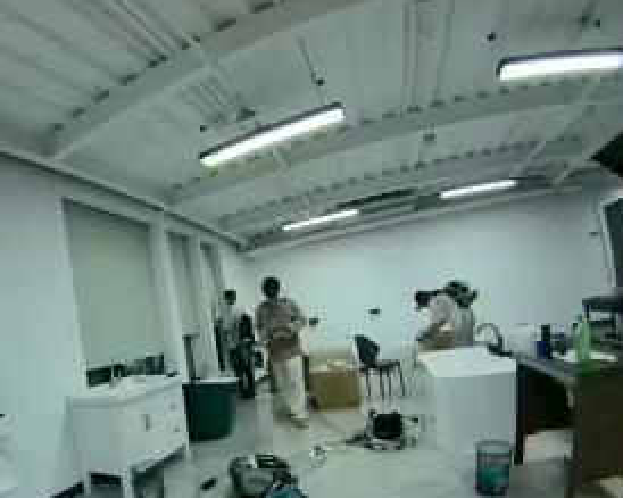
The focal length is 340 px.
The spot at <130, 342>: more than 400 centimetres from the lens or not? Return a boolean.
False

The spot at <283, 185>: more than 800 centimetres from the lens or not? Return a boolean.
False

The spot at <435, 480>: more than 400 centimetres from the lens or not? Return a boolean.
False

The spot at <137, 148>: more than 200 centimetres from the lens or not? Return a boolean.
True

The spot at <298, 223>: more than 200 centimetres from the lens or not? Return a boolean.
True

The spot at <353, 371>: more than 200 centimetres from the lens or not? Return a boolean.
True

